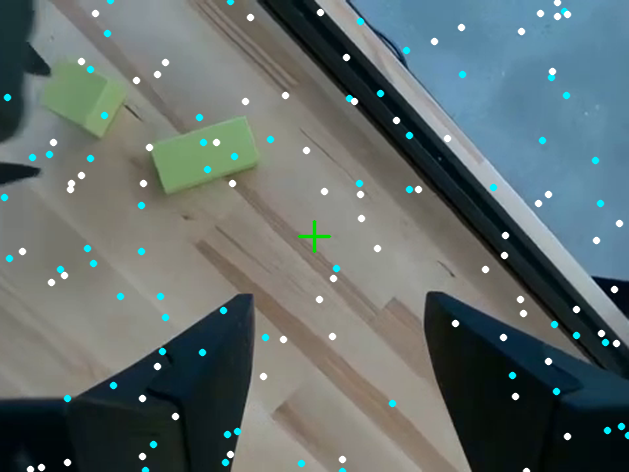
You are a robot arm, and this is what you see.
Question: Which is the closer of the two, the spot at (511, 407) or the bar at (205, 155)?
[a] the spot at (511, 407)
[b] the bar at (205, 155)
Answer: a

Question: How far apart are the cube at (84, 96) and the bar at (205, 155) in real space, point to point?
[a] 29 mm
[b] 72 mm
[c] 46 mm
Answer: b

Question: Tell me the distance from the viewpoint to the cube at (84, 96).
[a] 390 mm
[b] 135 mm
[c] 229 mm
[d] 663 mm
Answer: c

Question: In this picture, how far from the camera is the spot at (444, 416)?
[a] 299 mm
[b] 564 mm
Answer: a

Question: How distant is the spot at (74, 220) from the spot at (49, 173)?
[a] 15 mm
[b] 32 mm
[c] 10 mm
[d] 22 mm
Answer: b

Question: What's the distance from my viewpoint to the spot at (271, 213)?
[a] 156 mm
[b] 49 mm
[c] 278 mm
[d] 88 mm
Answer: c

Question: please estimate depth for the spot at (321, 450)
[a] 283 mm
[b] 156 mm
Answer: a

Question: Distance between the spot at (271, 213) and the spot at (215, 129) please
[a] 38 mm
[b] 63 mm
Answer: b

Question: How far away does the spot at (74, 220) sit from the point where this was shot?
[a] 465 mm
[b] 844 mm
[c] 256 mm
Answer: c

